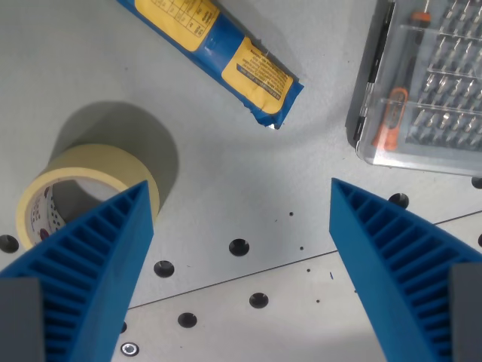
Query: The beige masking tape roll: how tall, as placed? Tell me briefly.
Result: The beige masking tape roll stands 2.1 inches high.
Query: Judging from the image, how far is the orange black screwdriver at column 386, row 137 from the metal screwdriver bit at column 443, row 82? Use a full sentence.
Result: The metal screwdriver bit at column 443, row 82 lies at a distance from the orange black screwdriver at column 386, row 137 of about 2.1 inches.
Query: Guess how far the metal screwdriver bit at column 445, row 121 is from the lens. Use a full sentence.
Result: The range from the camera to the metal screwdriver bit at column 445, row 121 is 13.2 inches.
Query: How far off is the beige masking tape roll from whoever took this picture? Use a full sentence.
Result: From where the picture was taken, the beige masking tape roll is about 13.4 inches away.
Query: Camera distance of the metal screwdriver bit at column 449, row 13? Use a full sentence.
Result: The estimated depth of the metal screwdriver bit at column 449, row 13 from the camera is 12.0 inches.
